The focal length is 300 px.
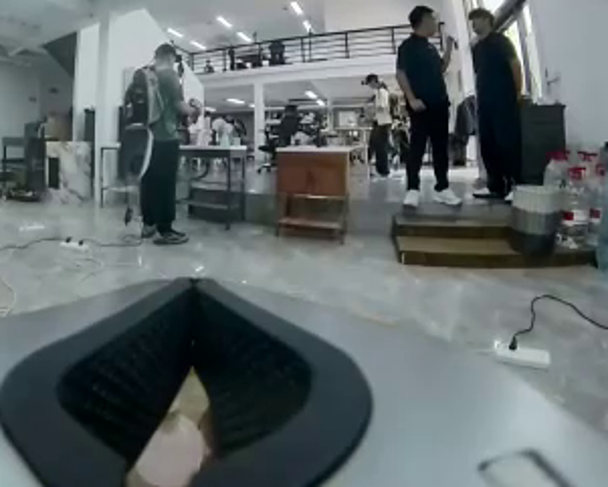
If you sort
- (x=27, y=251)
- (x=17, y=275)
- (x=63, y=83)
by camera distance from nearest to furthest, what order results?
(x=17, y=275), (x=27, y=251), (x=63, y=83)

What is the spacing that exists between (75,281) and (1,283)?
43.9 cm

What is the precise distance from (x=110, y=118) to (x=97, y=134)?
341 millimetres

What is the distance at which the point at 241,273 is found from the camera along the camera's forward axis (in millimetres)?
1949

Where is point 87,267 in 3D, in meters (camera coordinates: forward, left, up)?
(1.681, 1.325, -0.246)

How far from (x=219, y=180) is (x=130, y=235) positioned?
1.055m

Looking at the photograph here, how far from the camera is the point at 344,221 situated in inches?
105.55

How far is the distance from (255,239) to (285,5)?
523.7 centimetres

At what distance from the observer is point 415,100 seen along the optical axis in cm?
238.5

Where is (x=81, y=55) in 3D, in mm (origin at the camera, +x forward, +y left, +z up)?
(3004, 3140, 2588)

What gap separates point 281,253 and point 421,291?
3.208ft

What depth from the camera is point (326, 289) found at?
1851 mm

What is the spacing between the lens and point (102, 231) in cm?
234.8

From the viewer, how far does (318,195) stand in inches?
100.29

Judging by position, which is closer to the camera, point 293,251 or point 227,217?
point 293,251

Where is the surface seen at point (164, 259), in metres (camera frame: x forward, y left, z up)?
(2.003, 0.926, -0.153)

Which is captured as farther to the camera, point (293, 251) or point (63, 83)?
point (63, 83)

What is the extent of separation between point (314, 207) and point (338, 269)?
89.0 cm

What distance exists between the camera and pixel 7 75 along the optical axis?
3.187m

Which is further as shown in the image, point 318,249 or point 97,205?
point 97,205

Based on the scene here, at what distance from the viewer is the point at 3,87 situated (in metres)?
3.212

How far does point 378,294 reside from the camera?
182.1cm

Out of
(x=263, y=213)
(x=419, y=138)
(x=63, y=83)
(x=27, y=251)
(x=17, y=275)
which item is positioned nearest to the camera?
(x=17, y=275)
